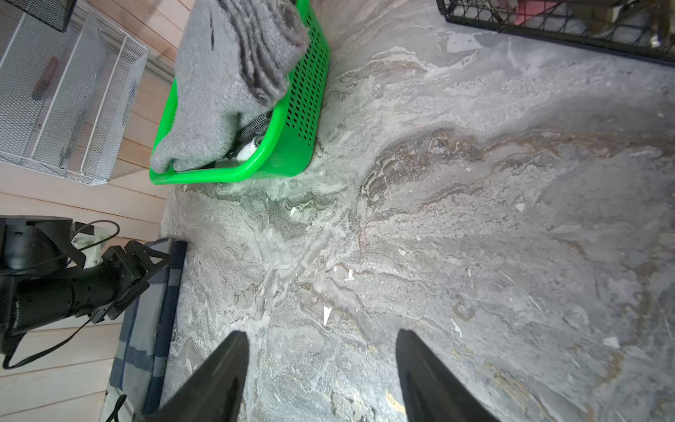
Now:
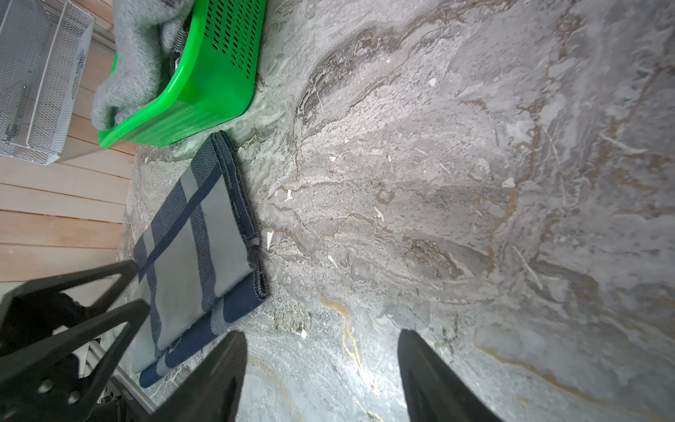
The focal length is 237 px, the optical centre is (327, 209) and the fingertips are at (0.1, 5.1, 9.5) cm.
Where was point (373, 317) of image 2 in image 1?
out of view
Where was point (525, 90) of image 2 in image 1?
[631, 249]
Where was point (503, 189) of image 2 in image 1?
[605, 347]
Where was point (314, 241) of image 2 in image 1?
[380, 333]
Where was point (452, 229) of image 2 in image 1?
[544, 372]
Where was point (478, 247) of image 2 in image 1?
[575, 400]
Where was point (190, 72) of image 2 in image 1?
[270, 153]
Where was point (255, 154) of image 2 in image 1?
[312, 220]
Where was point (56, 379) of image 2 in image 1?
out of view
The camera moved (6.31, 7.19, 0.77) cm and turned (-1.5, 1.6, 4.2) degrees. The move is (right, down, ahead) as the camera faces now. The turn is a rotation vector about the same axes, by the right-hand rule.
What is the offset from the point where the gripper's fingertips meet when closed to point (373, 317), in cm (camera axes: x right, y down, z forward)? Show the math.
In image 1: out of view, so can't triangulate
Estimated depth ≈ 17.5 cm
Right of the camera ≈ 3.4 cm
Down from the camera ≈ 7.5 cm
Offset = (right, down, depth) - fingertips = (3.4, 7.5, 17.5) - (0.1, 5.1, 9.5) = (3.3, 2.4, 8.0) cm
If I closed now, would that point be between the fingertips? no
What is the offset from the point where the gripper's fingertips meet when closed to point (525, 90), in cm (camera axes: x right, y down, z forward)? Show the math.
In image 1: (631, 249)
Lens distortion: small, but non-square pixels can throw off triangulation
Estimated depth ≈ 14.2 cm
Right of the camera ≈ 11.9 cm
Down from the camera ≈ -6.7 cm
Offset = (right, down, depth) - fingertips = (11.9, -6.7, 14.2) - (0.1, 5.1, 9.5) = (11.8, -11.8, 4.7) cm
If I closed now, would that point be between the fingertips? no
